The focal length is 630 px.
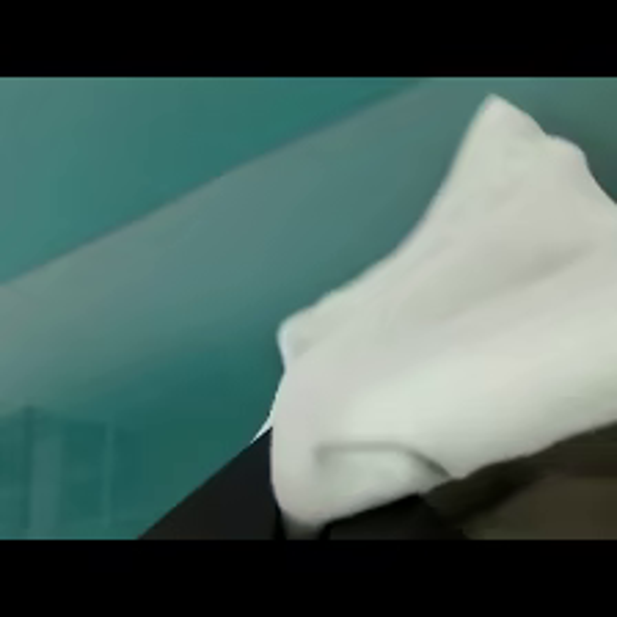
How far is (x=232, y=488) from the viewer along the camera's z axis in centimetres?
12.2
